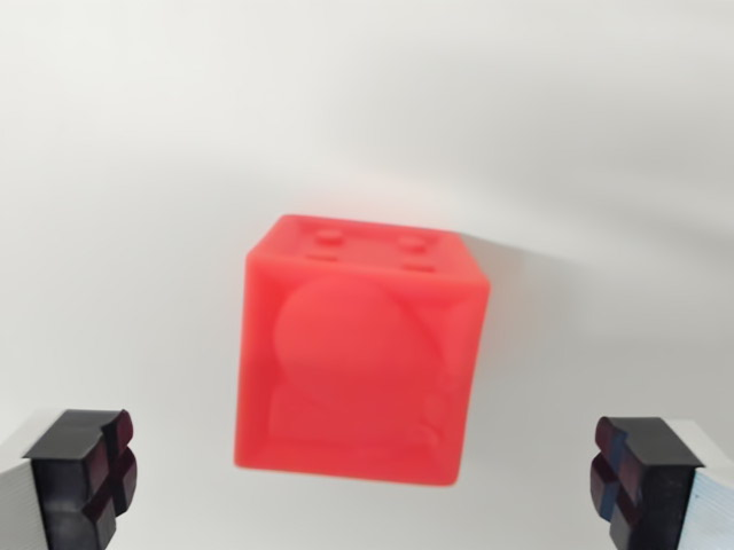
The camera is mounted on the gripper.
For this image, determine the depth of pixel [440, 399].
13.5 centimetres
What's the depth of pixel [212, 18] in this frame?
15.6 centimetres
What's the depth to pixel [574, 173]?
16.9 centimetres
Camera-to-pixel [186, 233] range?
17.3 centimetres
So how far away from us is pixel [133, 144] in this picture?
16.6 centimetres
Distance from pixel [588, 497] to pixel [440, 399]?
9.8 centimetres
